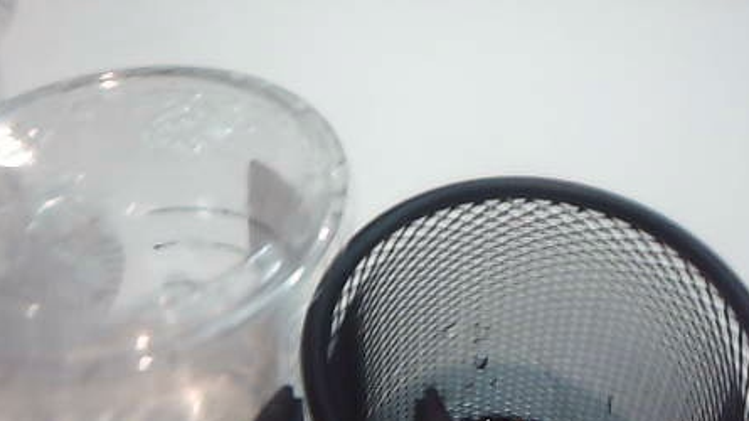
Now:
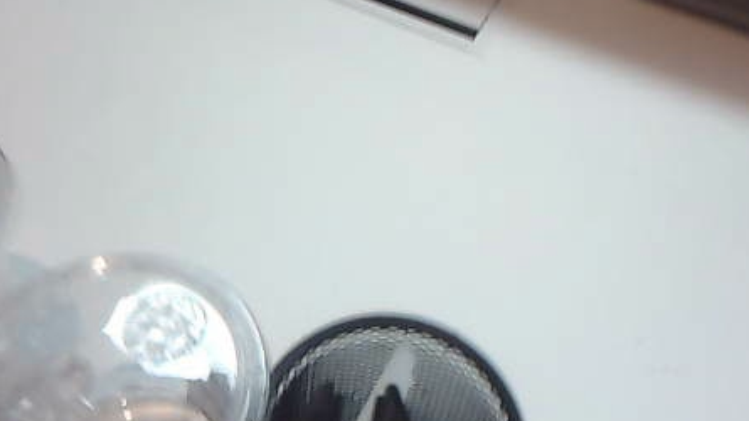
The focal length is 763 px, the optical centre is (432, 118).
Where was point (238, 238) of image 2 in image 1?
hidden
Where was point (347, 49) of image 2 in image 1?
out of view
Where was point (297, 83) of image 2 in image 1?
[360, 17]
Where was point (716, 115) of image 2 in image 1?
out of view
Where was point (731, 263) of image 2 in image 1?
out of view
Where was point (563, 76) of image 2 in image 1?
out of view
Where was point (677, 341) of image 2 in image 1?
out of view
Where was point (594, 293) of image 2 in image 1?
[748, 191]
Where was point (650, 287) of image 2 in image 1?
out of view
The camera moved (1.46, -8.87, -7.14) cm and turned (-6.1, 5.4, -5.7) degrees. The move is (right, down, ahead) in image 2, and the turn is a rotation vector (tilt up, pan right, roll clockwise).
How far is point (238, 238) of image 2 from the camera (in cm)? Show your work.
In image 1: hidden, so can't triangulate
Depth ~ 40.4 cm
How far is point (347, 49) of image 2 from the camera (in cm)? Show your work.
In image 1: out of view, so can't triangulate
Depth ~ 53.7 cm
